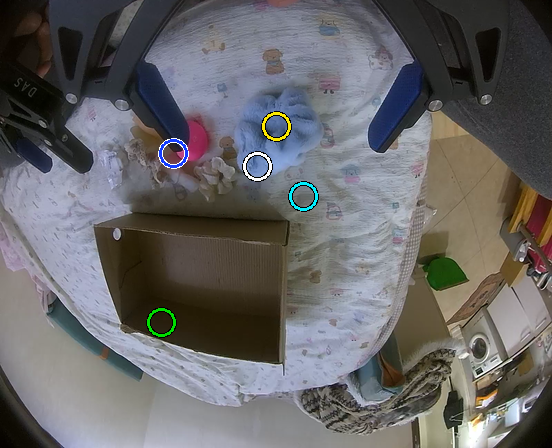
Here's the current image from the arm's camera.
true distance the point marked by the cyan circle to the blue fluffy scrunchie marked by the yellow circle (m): 0.099
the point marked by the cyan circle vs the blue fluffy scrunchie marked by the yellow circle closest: blue fluffy scrunchie marked by the yellow circle
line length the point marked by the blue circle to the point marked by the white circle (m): 0.113
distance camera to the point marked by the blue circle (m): 0.225
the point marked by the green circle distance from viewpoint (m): 0.284
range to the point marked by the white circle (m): 0.200
